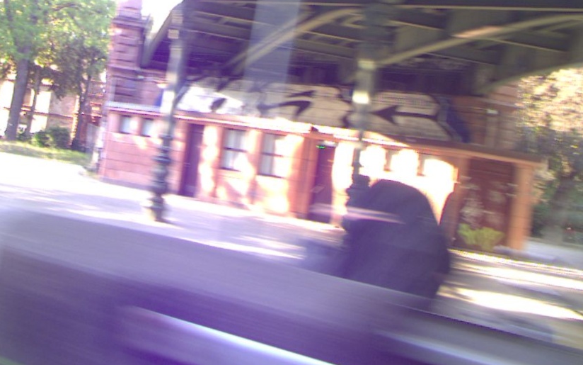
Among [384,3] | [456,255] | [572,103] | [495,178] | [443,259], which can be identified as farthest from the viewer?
[572,103]

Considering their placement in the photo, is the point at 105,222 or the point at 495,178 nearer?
the point at 105,222

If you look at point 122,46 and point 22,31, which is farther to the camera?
point 22,31

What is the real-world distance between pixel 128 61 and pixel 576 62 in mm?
15850

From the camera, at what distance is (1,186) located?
17.3 metres

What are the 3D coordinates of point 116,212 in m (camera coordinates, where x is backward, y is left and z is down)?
(-15.68, 4.00, 0.68)

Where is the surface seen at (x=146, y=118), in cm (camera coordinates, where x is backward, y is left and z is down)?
(-2384, 502, -211)

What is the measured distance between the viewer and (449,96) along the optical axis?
23389mm

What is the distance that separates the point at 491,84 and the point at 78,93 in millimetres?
46348

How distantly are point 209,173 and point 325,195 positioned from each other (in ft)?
12.4

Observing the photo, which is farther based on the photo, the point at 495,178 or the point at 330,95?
the point at 330,95

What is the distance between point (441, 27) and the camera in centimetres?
1839

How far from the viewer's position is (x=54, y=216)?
517 inches

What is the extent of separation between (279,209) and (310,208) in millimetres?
954

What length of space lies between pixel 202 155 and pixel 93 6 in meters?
21.7

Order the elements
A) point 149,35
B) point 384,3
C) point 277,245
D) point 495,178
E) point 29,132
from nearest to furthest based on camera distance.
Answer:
1. point 384,3
2. point 277,245
3. point 495,178
4. point 149,35
5. point 29,132

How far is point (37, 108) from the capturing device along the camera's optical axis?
68.6 m

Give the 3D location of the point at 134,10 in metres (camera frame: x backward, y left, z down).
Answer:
(-27.22, 6.27, -6.66)

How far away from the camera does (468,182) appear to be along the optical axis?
20428mm

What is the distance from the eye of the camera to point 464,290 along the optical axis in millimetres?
4304

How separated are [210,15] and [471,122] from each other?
8.93m

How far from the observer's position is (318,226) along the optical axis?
67.8 feet

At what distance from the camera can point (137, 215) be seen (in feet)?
51.9
